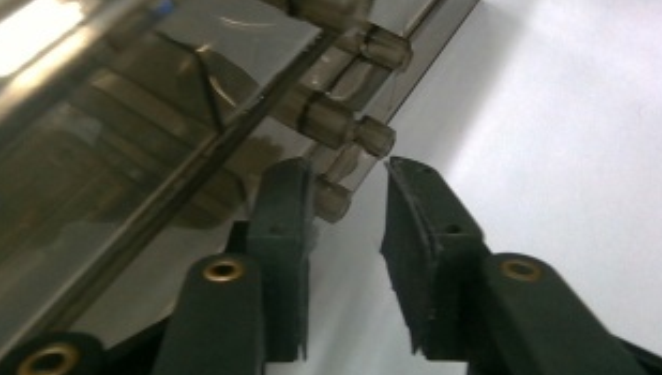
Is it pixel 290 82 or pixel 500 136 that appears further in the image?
pixel 500 136

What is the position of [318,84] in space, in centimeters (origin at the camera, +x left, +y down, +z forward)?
(0.3, -2.0, 8.8)

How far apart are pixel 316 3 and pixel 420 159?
0.098 metres

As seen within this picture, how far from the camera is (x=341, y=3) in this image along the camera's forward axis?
7.0cm

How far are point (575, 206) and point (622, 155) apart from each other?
3.0cm

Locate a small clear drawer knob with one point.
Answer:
(335,200)

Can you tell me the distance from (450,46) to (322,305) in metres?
0.115

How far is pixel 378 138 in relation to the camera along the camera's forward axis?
127 millimetres

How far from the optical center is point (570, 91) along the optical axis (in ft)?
0.589

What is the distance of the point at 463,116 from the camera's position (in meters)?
0.171

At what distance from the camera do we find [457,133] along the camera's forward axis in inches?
6.57

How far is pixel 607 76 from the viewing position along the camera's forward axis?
184 mm

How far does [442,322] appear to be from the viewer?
7.7 cm

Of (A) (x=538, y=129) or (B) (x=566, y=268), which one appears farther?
(A) (x=538, y=129)

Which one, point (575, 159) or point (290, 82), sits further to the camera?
point (575, 159)

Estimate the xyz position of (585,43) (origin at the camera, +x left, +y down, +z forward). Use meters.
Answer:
(-0.103, -0.058, 0.192)

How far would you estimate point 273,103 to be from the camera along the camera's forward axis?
0.081 m

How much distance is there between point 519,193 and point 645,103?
0.224 feet
